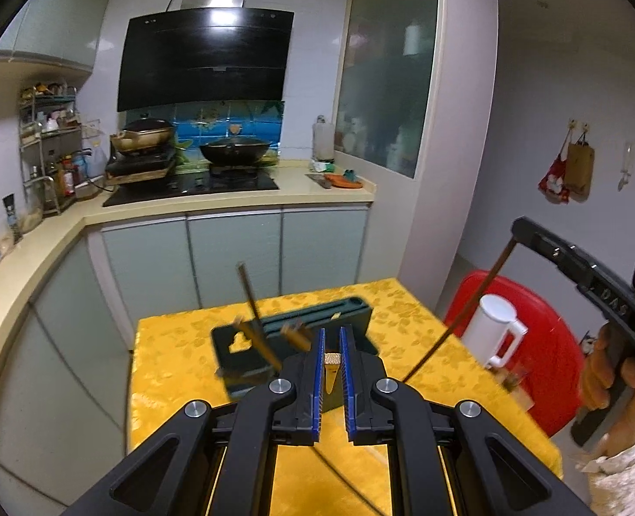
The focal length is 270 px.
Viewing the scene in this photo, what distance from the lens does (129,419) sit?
0.80 meters

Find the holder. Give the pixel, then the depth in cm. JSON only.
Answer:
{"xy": [355, 315], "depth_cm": 34.6}

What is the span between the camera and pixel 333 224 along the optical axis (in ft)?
3.66

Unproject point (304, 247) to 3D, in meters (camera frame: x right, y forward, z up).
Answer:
(-0.055, 1.124, 0.046)

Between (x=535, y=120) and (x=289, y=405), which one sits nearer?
(x=289, y=405)

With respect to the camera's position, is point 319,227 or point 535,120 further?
point 535,120

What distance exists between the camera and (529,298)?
28.15 inches

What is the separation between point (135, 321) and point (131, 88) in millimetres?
1093

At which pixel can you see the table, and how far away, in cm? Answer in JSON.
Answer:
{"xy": [177, 372], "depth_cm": 39.5}

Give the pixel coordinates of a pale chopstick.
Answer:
[331, 372]

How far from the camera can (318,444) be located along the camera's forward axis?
318 mm

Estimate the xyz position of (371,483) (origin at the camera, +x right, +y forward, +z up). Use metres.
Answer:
(0.070, 0.262, -0.305)

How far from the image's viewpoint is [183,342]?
45.8 cm

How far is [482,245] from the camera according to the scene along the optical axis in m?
2.00

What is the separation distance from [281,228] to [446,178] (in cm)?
65.2

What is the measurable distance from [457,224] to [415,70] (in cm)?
63.5

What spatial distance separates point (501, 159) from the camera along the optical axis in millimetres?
1669

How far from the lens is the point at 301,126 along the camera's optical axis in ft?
4.55

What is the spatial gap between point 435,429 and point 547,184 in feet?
6.72

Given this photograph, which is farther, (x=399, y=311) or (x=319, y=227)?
(x=319, y=227)
